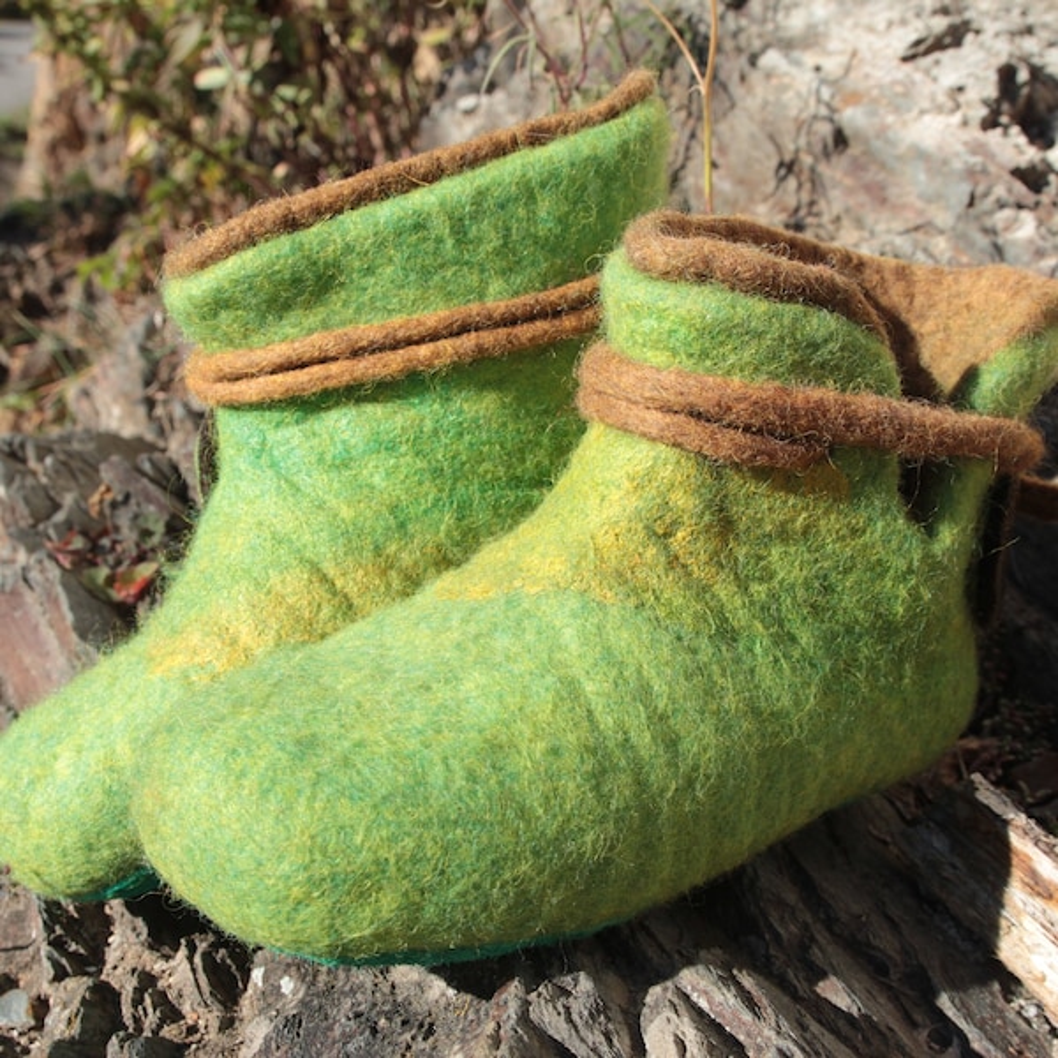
Operator: longest dimension the green felt boot cuff seen at <429, 228>
[centimetres] Answer in a sentence.
Robot: Along its longest axis, the green felt boot cuff seen at <429, 228> measures 14.5 centimetres.
